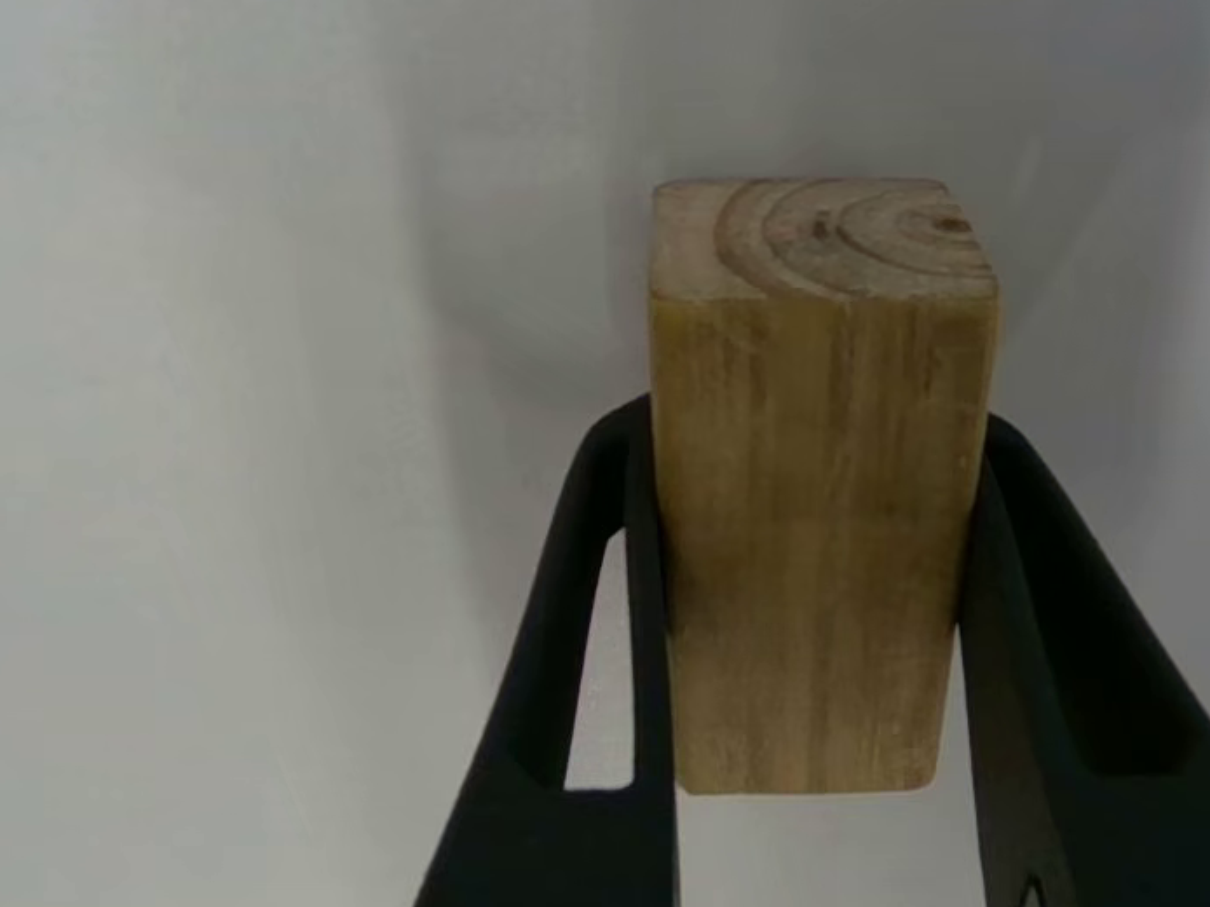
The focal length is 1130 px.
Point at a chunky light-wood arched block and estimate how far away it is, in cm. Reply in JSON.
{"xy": [820, 489], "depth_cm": 10.1}
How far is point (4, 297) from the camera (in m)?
0.127
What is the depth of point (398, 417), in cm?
13.5
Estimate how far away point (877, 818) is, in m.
0.168
